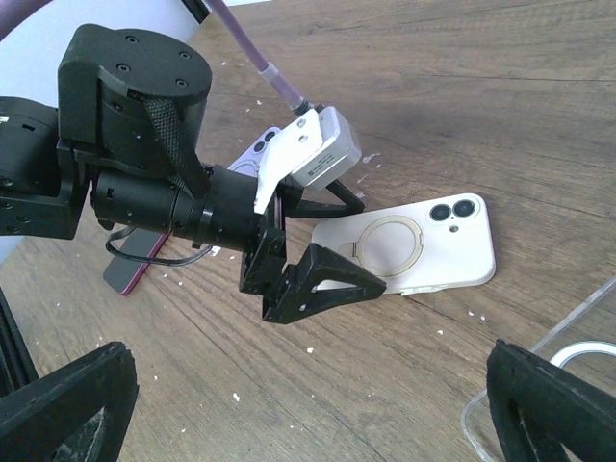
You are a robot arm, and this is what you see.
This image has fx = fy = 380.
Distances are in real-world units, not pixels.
- The spot at pixel (614, 202) to the spot at pixel (353, 397), how far? A rough figure will do. Say it as you would aloud.
- twenty-three centimetres
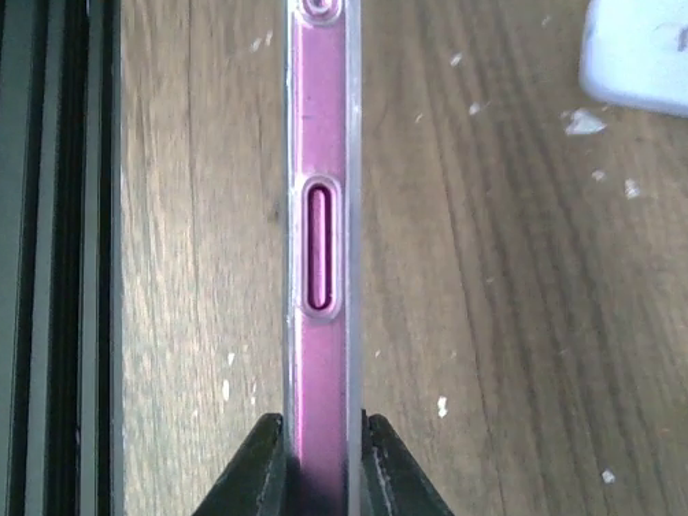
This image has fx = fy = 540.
- The spot at pixel (499, 377) to the spot at pixel (636, 89), how far? A rough figure will do. Say it as you would aloud.
- seventeen centimetres
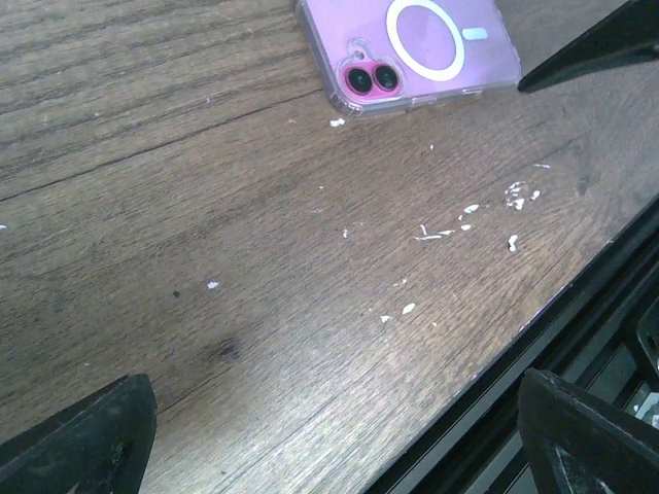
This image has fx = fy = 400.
- The spot at pixel (584, 385) to the spot at pixel (342, 403), how far? A rough figure will do. Say it as you would aloud.
- seventeen centimetres
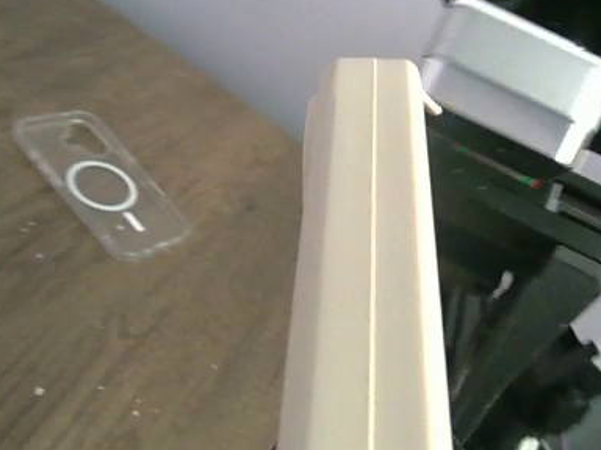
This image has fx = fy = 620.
- The spot at pixel (388, 241) to the spot at pixel (305, 16), how far? A rough figure will do. Say it as you would aloud.
- seventy centimetres
